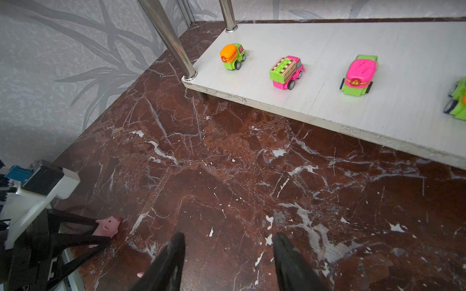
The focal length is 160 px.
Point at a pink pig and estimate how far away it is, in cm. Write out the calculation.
Location: (107, 228)
Endpoints: (99, 224), (117, 229)
Size in the image = √((117 - 99)² + (229 - 224)²) = 19 px
True size ≈ 3.3 cm
Depth = focal length · true size / size in the image = 160 · 3.3 / 19 = 27.8 cm
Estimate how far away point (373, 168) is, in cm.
22.0
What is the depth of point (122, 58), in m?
0.59
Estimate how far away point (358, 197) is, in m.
0.21
